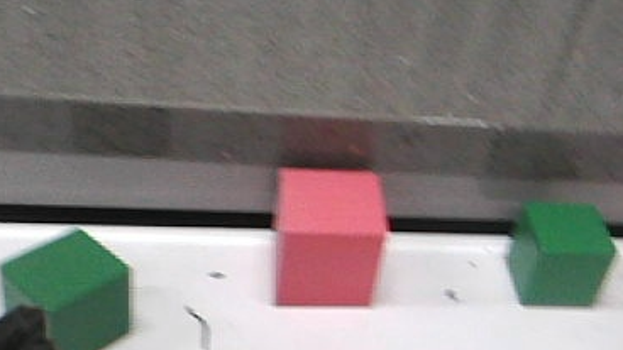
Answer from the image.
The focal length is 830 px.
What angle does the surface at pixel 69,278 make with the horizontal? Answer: roughly 2 deg
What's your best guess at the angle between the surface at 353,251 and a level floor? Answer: roughly 89 deg
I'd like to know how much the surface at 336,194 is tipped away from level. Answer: roughly 0 deg
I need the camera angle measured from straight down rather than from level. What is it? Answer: roughly 54 deg
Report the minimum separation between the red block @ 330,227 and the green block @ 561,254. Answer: roughly 90 mm
